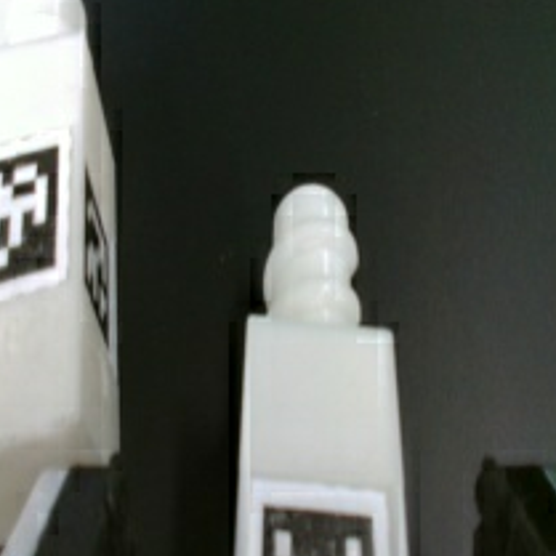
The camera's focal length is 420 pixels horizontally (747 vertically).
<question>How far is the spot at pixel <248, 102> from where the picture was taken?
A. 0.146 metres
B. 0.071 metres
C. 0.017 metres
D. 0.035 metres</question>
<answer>A.</answer>
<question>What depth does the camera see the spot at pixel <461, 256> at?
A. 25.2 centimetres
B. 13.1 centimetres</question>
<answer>B.</answer>
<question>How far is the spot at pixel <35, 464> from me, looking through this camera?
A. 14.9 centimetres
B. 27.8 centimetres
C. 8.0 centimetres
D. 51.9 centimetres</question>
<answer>C.</answer>
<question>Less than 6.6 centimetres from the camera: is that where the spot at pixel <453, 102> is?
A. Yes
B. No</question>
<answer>B.</answer>
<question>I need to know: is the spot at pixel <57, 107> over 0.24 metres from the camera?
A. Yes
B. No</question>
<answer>B.</answer>
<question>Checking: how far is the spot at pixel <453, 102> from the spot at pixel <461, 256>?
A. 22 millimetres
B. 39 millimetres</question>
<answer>B.</answer>
